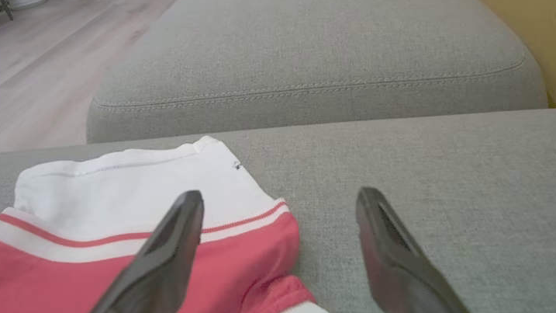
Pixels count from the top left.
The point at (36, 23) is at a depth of 2.324 metres.
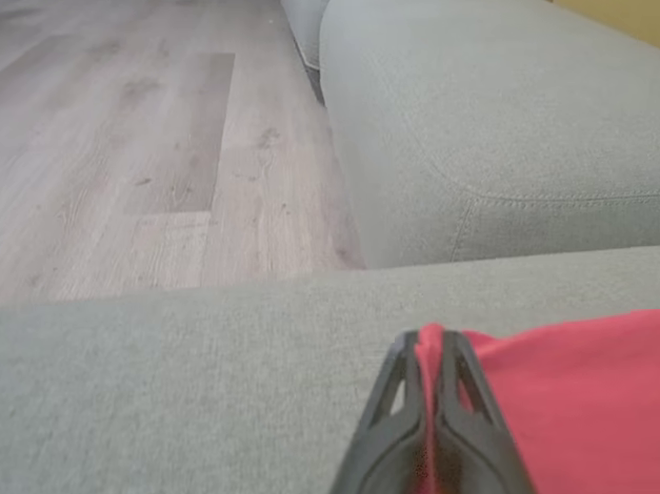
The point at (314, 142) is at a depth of 1.394 metres.
